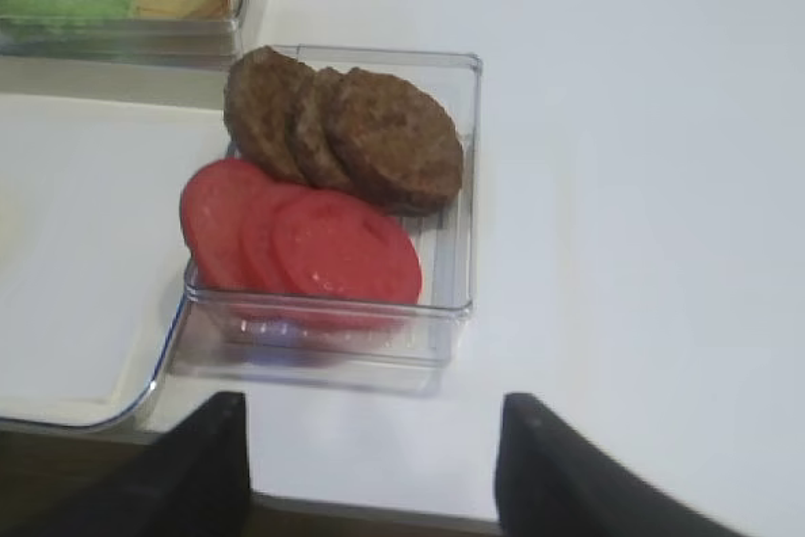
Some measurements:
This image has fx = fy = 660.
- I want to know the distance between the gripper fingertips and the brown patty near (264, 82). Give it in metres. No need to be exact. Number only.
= 0.30
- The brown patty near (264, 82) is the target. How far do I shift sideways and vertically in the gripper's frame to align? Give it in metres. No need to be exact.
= left: 0.06; up: 0.05
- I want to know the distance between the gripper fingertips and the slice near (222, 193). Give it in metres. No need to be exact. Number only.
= 0.23
